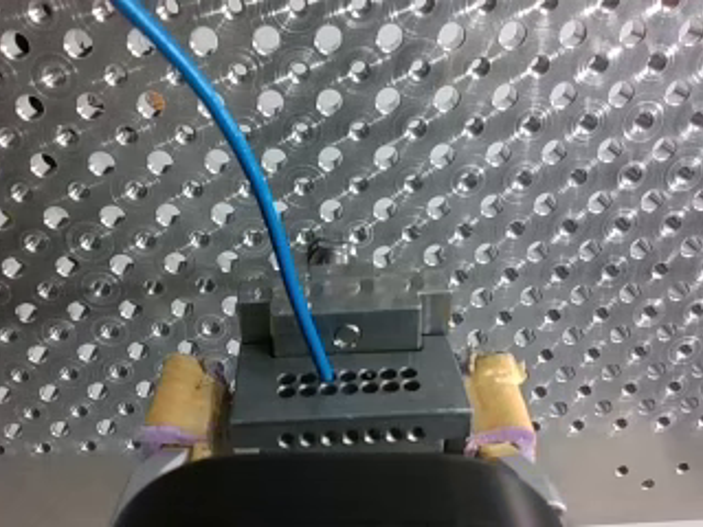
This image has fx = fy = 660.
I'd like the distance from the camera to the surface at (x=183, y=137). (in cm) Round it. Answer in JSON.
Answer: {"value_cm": 24}
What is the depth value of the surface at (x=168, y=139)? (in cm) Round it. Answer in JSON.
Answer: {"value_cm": 24}
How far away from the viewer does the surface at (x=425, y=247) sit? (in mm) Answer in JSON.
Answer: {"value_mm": 263}
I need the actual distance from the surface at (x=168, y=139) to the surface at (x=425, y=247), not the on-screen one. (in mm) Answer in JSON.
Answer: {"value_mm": 106}
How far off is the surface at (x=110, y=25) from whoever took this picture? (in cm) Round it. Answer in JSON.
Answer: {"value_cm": 22}
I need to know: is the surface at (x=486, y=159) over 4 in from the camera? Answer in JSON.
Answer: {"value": true}
